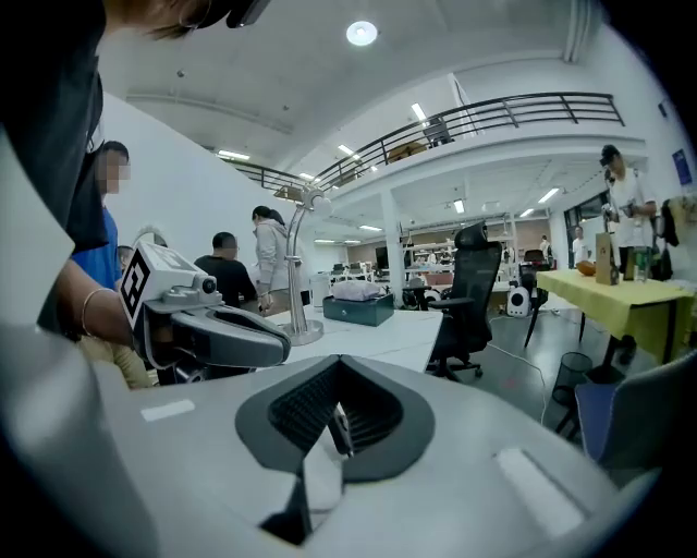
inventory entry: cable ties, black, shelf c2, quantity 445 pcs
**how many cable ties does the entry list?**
the entry lists 445 pcs of cable ties.

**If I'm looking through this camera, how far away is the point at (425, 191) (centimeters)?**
316

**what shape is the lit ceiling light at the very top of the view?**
round, like a disc

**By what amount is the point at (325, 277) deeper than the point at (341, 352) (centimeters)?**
38

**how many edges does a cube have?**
twelve edges

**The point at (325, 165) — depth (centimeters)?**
609

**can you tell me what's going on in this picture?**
it's a fisheye view of a busy, bright workspace with people, tables and an office chair, seen from behind a dark gripper, with another handheld device off to the left.

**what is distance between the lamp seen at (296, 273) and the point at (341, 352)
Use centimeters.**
26

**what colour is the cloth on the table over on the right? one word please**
yellow

